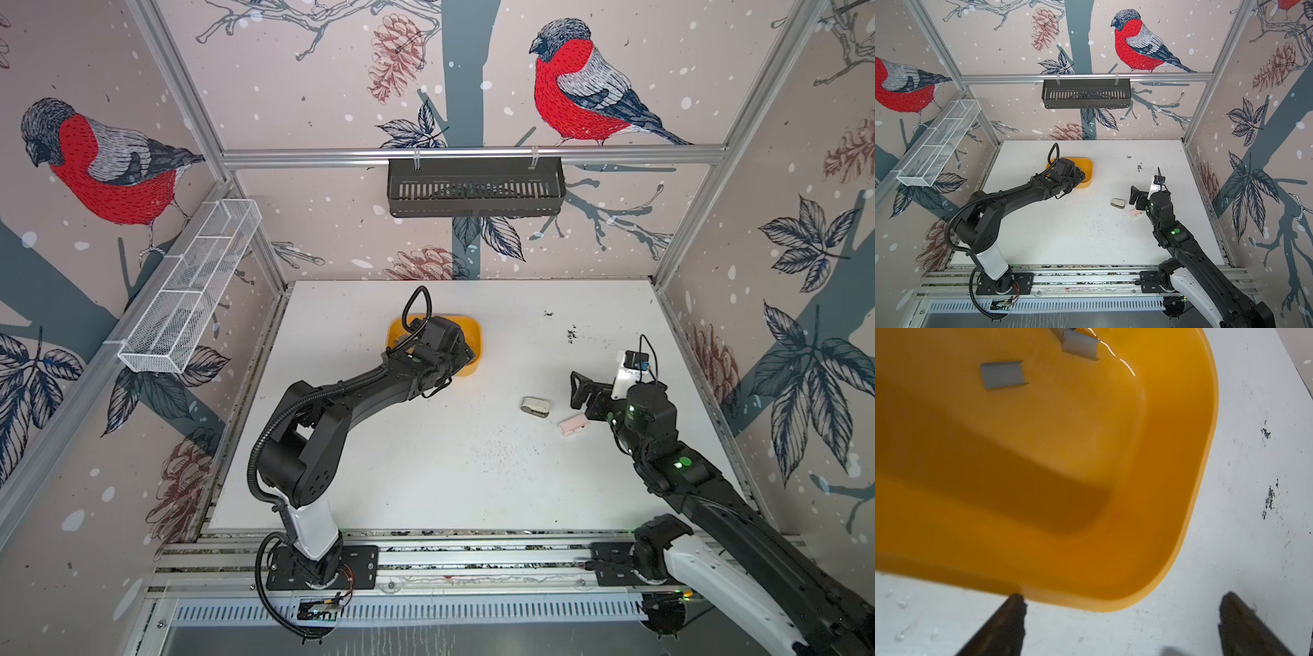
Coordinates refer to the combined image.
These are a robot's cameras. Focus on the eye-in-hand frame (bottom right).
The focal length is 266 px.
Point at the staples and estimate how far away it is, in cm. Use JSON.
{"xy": [1002, 375], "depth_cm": 15.4}
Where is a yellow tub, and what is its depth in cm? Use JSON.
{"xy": [1194, 476], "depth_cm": 16.9}
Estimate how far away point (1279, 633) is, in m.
0.410
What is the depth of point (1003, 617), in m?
0.080
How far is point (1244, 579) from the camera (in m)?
0.341
